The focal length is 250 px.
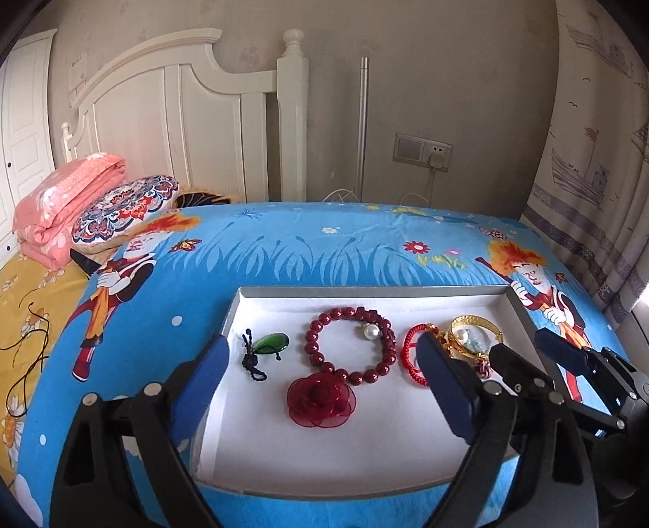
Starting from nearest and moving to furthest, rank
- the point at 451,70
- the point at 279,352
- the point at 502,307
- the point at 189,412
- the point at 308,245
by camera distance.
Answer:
the point at 189,412 < the point at 279,352 < the point at 502,307 < the point at 308,245 < the point at 451,70

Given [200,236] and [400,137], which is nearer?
[200,236]

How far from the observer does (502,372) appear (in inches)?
4.43

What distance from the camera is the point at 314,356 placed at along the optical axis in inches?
7.58

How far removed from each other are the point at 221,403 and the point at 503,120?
0.904 meters

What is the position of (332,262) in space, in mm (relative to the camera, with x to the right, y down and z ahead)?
(10, -1, 313)

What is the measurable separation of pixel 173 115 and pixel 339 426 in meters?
0.987

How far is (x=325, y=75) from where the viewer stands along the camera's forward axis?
1.929 ft

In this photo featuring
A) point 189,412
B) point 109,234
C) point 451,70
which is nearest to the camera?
point 189,412

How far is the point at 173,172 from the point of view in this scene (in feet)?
2.629

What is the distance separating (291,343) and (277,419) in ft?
0.221

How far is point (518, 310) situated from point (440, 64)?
688mm

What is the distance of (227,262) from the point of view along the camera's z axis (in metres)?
0.304

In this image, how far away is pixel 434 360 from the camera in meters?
0.092

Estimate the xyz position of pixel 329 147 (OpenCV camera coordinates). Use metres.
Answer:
(0.015, -0.352, 0.717)

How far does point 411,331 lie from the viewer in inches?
8.38

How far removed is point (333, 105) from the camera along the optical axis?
638 mm

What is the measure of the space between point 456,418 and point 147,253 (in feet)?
1.296

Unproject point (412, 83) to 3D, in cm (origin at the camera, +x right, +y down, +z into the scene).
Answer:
(24.9, -51.0, 55.4)

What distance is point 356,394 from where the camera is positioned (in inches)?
6.88

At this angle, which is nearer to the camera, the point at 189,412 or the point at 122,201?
the point at 189,412

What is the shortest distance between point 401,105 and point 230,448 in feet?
2.617

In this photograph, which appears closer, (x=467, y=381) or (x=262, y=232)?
(x=467, y=381)
